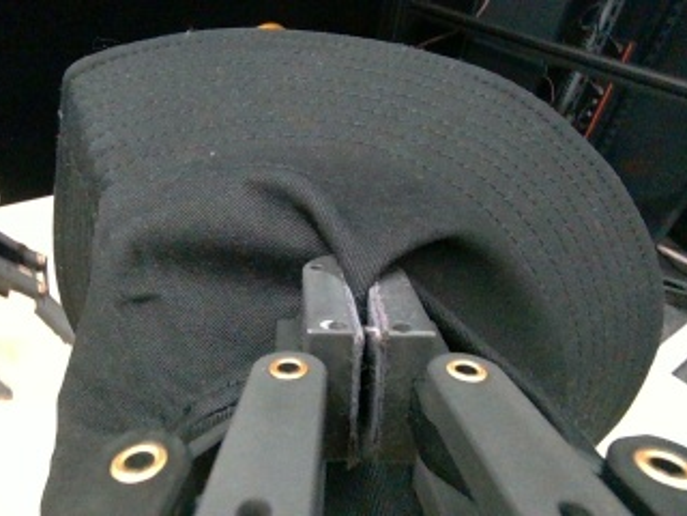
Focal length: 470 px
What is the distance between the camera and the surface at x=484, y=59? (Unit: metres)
~1.448 metres
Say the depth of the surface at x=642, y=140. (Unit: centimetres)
~167.5 centimetres
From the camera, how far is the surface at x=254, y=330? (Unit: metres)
~0.095 metres
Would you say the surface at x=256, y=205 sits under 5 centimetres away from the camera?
No
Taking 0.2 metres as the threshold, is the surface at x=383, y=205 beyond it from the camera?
No
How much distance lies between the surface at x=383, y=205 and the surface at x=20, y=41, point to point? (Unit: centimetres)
~117.7 centimetres
